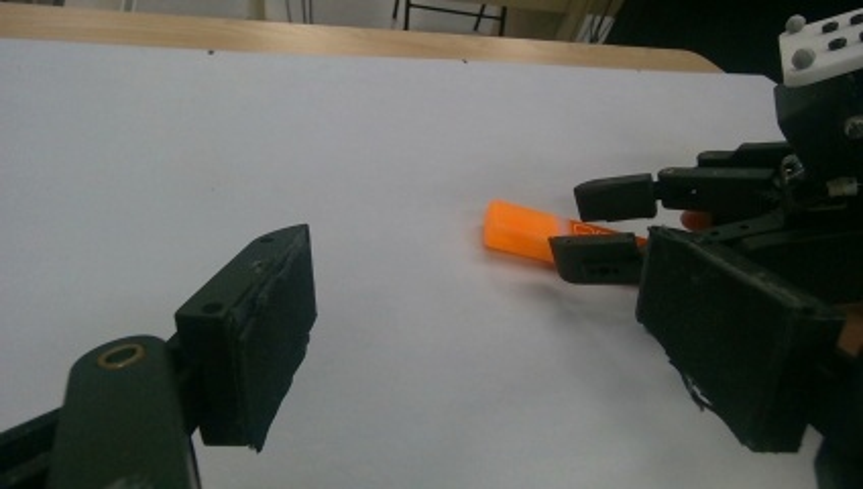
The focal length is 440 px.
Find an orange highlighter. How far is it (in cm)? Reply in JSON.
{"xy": [520, 229], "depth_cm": 22.4}
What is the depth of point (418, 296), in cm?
20.5
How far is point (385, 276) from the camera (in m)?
0.209
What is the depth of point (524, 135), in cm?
32.2
